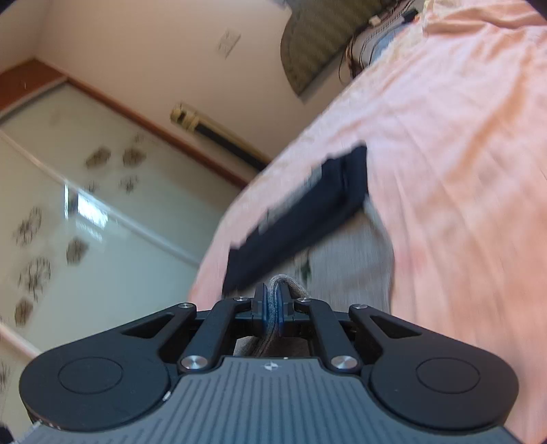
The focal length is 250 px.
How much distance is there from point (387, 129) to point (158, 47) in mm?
1533

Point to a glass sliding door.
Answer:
(85, 222)

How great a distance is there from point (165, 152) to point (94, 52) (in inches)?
39.31

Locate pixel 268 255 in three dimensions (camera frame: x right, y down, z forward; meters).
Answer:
(-0.004, 0.049, 0.448)

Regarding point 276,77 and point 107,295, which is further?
point 276,77

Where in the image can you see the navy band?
(308, 212)

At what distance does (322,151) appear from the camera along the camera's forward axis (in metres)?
0.53

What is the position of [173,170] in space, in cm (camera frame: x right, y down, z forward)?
(-62.0, -36.6, 150.7)

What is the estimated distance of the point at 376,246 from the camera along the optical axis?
0.826 ft

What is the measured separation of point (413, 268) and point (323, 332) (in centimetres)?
17.2

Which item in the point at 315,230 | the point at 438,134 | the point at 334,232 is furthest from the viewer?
the point at 315,230

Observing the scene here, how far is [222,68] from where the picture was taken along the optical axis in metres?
1.25

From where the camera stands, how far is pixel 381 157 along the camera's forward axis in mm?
323

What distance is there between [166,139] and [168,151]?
9.2 centimetres

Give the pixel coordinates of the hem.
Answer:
[277,290]

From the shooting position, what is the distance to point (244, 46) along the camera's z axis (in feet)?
3.78

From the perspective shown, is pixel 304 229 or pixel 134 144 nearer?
pixel 304 229

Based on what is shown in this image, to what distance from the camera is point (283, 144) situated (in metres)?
1.53

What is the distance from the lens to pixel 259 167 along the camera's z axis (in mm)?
1435

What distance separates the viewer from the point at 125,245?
3.348 ft

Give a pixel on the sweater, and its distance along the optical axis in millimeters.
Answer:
(349, 260), 280 millimeters
